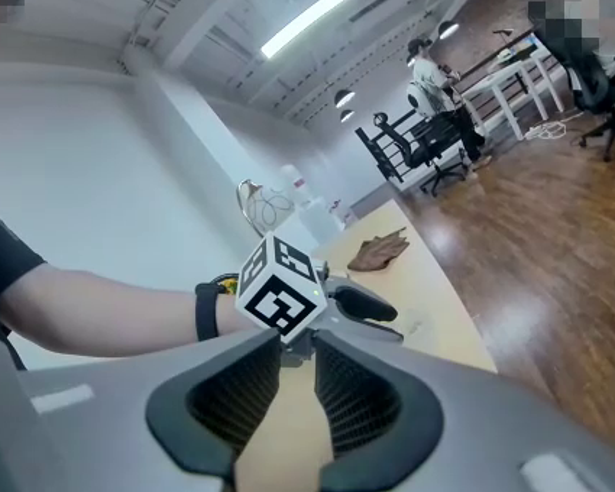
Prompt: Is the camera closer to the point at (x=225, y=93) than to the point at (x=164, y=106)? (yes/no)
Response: No.

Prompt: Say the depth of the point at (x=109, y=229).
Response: 0.81 meters, roughly.

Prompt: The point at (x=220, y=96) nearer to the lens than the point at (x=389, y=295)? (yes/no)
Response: No.

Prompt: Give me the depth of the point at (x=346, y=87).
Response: Looks like 4.13 meters.

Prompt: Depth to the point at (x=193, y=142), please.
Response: Maybe 1.32 meters.

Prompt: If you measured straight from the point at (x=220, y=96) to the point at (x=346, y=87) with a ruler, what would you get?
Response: Just about 2.99 meters.

